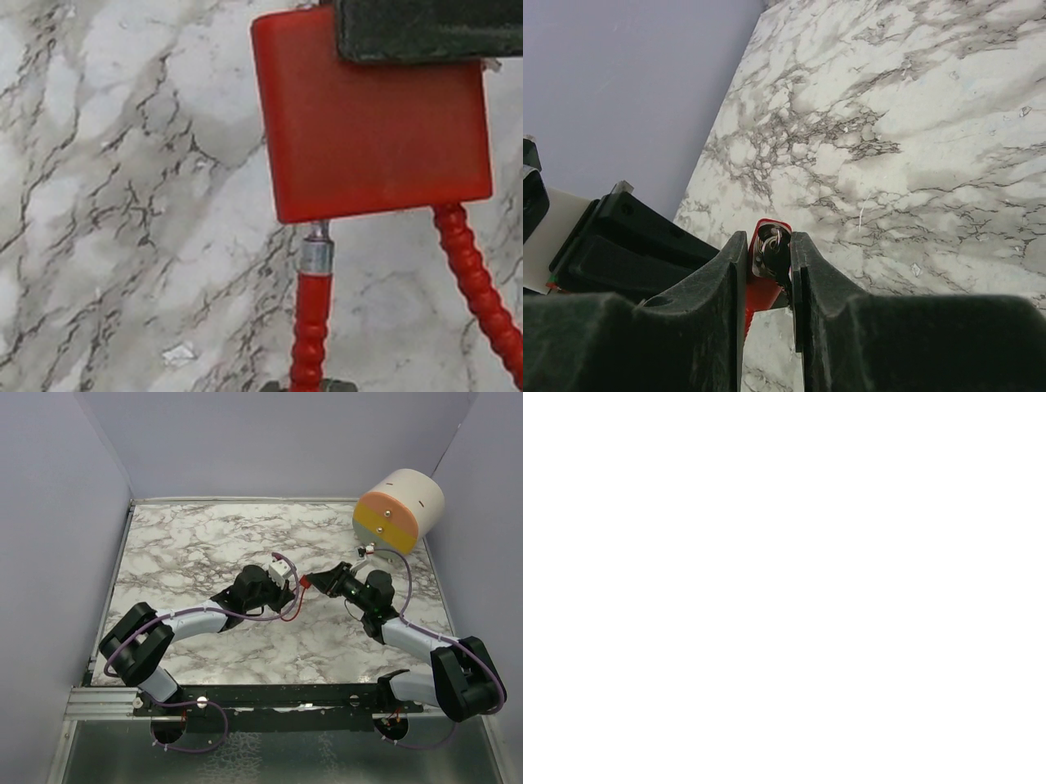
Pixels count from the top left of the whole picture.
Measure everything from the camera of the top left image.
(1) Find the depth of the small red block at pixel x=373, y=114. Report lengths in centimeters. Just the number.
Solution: 10.8
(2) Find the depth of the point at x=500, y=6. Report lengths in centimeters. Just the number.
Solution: 10.2
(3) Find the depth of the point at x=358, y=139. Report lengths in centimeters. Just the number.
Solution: 10.9
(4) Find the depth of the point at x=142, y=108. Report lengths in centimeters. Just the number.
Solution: 29.5
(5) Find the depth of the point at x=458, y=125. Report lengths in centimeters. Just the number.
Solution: 10.8
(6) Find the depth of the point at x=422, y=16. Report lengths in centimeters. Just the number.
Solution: 10.2
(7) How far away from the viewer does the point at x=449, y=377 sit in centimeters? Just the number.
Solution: 25.9
